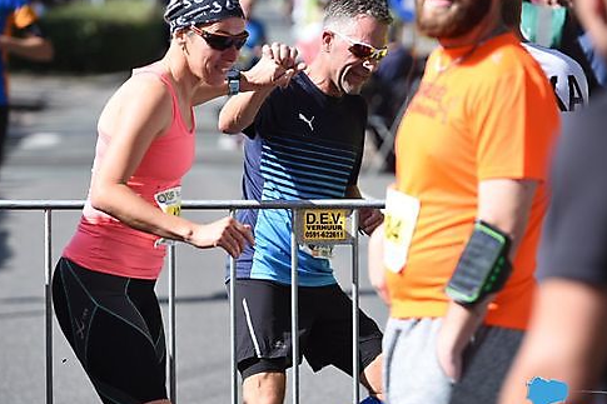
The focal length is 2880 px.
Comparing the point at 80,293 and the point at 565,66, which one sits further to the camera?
the point at 565,66

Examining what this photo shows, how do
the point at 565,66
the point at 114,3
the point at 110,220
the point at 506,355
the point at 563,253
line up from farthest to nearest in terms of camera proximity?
the point at 114,3 → the point at 565,66 → the point at 110,220 → the point at 506,355 → the point at 563,253

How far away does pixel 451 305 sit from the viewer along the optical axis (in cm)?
617

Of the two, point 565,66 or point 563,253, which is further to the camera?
point 565,66

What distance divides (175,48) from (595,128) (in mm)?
4312

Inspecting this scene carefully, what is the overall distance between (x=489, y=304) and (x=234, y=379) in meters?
3.17

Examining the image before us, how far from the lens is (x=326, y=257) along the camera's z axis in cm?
950

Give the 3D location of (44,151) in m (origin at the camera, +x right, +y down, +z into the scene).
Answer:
(-3.11, -0.60, 34.50)

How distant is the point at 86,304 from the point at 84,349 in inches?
5.3

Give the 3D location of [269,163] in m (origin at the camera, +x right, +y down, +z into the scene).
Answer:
(-0.11, -0.13, 9.66)

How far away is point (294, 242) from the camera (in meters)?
9.26

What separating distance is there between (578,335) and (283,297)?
16.9 feet

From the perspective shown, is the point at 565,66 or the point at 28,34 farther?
the point at 28,34

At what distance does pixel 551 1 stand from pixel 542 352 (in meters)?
9.57

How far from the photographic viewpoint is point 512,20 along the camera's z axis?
27.1 feet

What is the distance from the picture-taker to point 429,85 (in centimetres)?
660

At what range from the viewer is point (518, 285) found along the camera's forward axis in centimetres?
641

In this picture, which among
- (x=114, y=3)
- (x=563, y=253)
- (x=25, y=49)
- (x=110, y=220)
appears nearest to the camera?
(x=563, y=253)

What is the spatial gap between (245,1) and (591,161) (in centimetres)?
2205

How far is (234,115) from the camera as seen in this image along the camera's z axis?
9.42 m

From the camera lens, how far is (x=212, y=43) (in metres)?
8.54

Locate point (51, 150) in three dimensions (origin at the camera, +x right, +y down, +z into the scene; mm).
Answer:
(-3039, -620, 34742)

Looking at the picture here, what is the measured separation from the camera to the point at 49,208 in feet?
30.5
